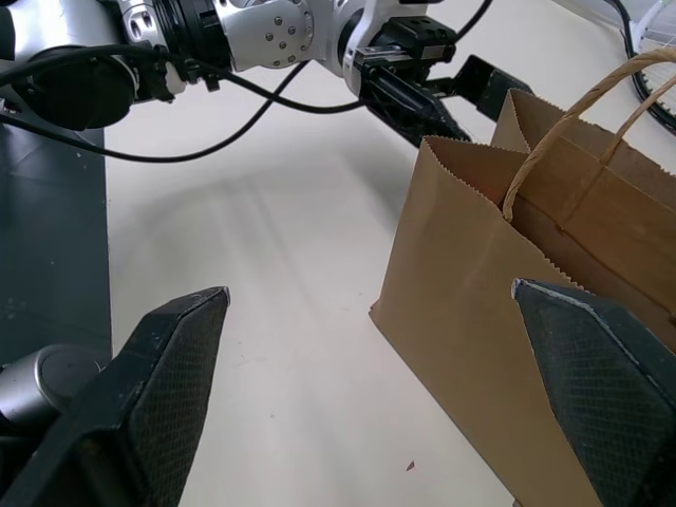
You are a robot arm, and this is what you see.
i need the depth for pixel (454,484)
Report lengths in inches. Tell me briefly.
The estimated depth of pixel (454,484) from the camera is 9.2 inches.
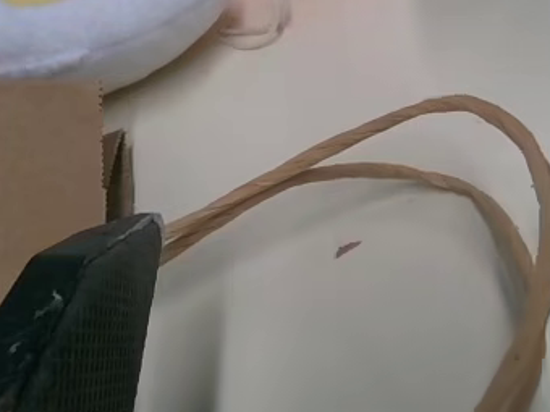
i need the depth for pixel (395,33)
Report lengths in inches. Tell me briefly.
The estimated depth of pixel (395,33) from the camera is 7.3 inches.
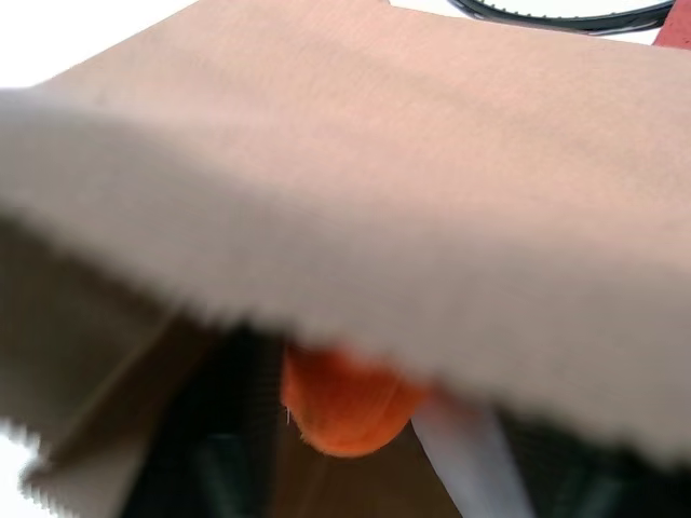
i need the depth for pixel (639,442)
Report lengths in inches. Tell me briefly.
The estimated depth of pixel (639,442) from the camera is 2.6 inches.
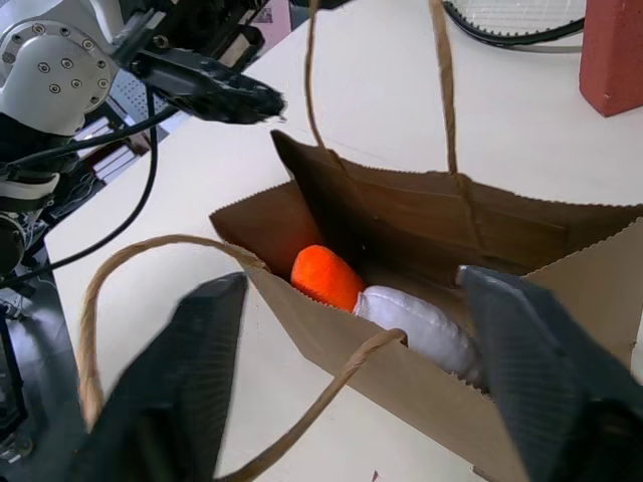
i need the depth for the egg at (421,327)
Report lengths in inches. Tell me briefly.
The estimated depth of the egg at (421,327) from the camera is 8.6 inches.
